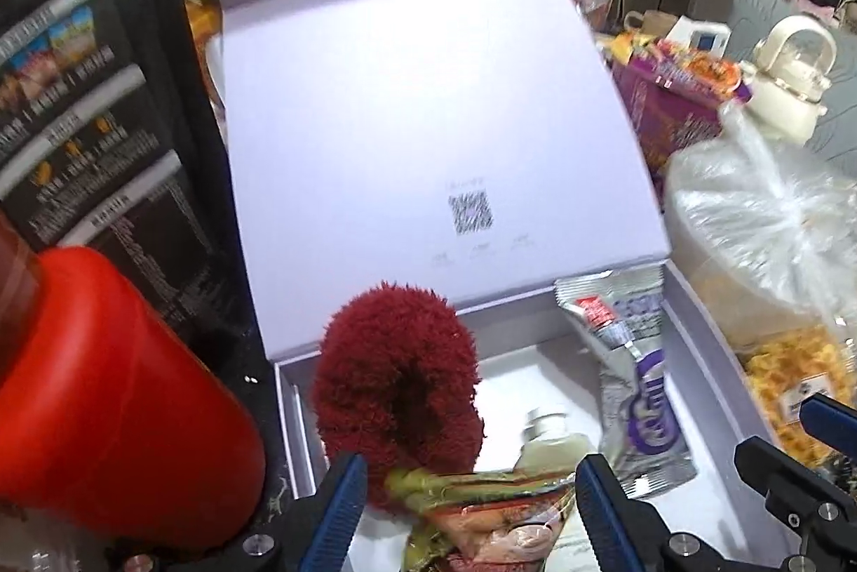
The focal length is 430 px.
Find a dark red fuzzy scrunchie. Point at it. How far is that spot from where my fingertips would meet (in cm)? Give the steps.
Where the fingertips would meet: pixel (465, 459), depth ≈ 13.1 cm
Dark red fuzzy scrunchie: pixel (396, 374), depth ≈ 15.9 cm
Ahead = object depth − fingertip depth = 15.9 − 13.1 = 2.8 cm
Right of the fingertips ≈ -2.6 cm
Down from the fingertips ≈ -2.5 cm
Distance = √(ahead² + right² + down²) = √(2.8² + (-2.6)² + (-2.5)²) = 4.6 cm
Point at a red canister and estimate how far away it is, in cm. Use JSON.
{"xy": [108, 428], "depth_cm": 10.0}
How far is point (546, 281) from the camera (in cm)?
20.9
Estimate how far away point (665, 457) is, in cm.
20.5
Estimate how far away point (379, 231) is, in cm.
19.3
